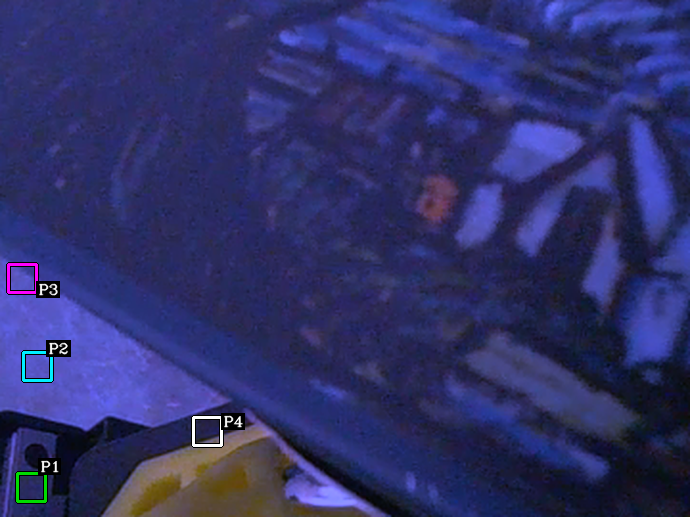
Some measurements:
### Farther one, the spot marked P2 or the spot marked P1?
It's the spot marked P2.

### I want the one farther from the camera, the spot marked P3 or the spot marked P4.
The spot marked P3 sits farther back.

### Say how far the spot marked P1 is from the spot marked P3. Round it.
Roughly 12 inches in a straight line.

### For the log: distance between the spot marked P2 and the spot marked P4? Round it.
Roughly 15 inches in a straight line.

